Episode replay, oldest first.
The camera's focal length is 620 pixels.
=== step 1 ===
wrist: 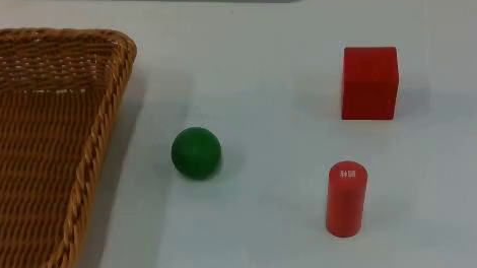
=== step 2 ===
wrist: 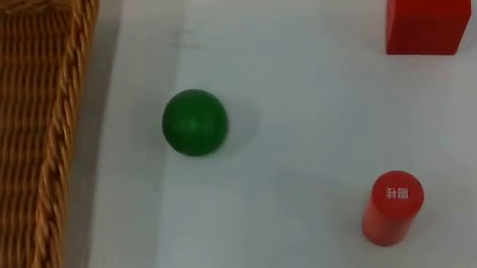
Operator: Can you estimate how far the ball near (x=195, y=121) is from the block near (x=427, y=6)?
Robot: 16.3 centimeters
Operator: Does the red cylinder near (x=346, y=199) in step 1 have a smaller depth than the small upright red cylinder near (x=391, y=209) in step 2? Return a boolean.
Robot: false
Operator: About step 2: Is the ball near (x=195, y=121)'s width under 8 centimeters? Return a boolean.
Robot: true
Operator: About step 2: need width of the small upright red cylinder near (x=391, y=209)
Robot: 2.7 centimeters
